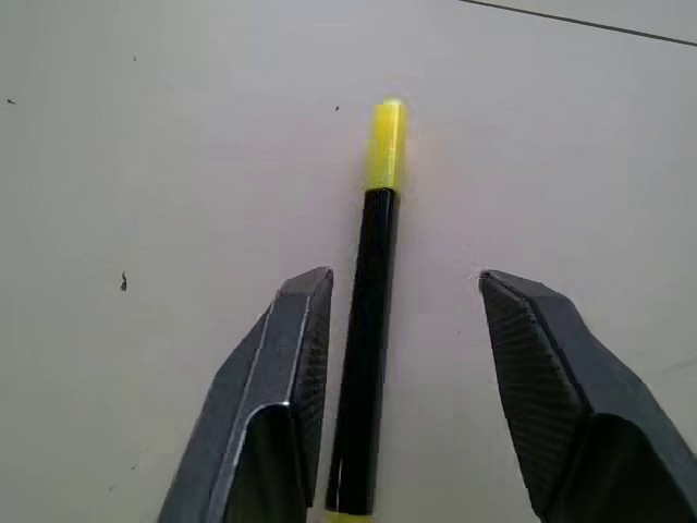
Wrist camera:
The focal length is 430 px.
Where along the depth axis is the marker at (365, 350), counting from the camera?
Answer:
4.7 inches
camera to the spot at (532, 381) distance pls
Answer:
2.8 inches
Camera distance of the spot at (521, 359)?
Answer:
3.0 inches
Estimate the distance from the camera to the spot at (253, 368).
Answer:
2.6 inches
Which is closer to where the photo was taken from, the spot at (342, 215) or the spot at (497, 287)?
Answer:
the spot at (497, 287)
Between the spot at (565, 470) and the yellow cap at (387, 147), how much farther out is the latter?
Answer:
2.9 inches
